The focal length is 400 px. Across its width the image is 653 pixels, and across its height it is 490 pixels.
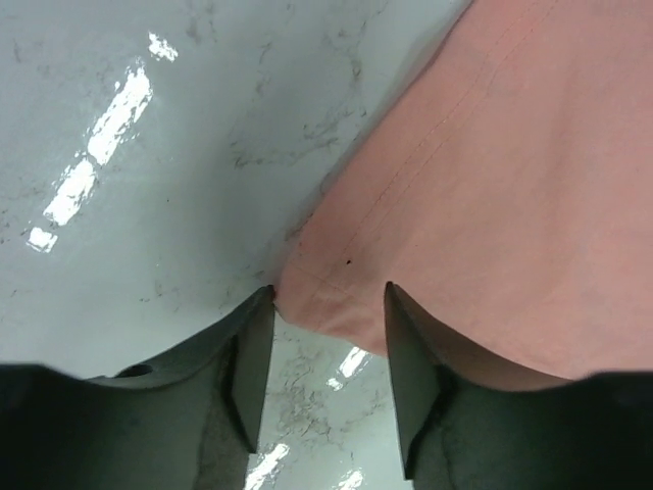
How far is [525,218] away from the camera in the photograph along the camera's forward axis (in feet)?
0.569

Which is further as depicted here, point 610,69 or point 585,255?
point 585,255

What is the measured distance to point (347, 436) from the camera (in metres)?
0.190

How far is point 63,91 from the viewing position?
113 mm

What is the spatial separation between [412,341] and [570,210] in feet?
0.416

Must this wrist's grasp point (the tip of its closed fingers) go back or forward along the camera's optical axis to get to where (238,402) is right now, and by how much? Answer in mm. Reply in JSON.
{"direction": "back", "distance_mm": 57}

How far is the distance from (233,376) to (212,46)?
0.311 ft

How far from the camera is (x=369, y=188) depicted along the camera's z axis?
14.9 cm

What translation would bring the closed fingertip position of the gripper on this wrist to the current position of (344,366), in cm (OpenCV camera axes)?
(0.7, 3.4, 2.6)

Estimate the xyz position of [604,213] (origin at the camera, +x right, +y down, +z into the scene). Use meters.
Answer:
(0.128, -0.015, 0.186)

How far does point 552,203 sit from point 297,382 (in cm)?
13.6

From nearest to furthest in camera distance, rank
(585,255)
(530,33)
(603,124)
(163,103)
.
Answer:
(163,103)
(530,33)
(603,124)
(585,255)

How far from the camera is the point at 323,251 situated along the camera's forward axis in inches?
5.96

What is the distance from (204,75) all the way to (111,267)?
0.070m

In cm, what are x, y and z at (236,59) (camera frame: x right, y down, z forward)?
(-2.9, -5.7, 12.2)

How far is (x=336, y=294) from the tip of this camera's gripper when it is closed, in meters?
0.010

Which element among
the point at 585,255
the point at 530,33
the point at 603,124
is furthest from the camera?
the point at 585,255

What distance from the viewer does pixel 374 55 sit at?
13.3cm

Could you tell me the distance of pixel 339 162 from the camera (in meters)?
0.142

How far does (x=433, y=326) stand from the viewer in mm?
103

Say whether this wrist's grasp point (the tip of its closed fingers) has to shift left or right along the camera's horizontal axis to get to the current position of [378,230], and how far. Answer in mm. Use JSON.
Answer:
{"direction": "right", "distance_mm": 20}

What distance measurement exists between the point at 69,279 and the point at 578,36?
0.203m

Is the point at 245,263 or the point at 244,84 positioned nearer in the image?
the point at 244,84

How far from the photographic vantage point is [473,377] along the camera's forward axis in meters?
0.069

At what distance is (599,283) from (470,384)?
7.05 inches

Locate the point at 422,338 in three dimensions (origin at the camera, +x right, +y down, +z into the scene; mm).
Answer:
(21, 21, 94)

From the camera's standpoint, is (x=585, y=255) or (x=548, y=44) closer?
(x=548, y=44)
